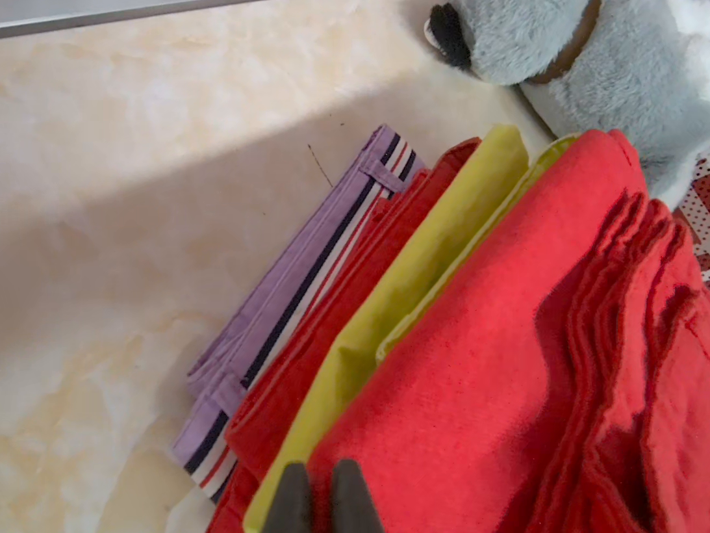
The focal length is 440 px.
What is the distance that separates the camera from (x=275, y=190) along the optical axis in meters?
0.24

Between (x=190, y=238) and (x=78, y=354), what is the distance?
0.07m

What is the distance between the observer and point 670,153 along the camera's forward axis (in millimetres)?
351

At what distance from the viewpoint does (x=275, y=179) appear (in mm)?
239

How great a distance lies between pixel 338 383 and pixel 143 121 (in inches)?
6.17

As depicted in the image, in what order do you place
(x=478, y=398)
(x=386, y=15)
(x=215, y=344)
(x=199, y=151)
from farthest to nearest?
(x=386, y=15)
(x=199, y=151)
(x=215, y=344)
(x=478, y=398)

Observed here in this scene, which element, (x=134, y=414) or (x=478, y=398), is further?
(x=134, y=414)

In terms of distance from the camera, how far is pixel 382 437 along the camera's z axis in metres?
0.12

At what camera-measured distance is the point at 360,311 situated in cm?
16.8

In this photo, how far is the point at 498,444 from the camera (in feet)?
0.47

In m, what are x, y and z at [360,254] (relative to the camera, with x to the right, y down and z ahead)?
(0.002, -0.006, 0.216)

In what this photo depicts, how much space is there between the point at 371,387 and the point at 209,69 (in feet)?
0.64

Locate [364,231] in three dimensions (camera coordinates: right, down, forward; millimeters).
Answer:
(4, -18, 231)

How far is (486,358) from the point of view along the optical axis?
0.15 meters

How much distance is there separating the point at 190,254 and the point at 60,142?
75mm

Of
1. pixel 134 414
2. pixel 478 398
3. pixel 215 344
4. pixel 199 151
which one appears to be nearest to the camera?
pixel 478 398

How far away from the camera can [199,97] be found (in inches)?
8.98

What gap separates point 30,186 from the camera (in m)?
0.17

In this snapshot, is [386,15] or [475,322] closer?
[475,322]

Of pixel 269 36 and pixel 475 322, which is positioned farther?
pixel 269 36

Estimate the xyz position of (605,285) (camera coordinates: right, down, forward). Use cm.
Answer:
(10.6, 0.7, 19.9)

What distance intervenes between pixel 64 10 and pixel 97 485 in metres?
0.22

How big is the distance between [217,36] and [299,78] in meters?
0.06
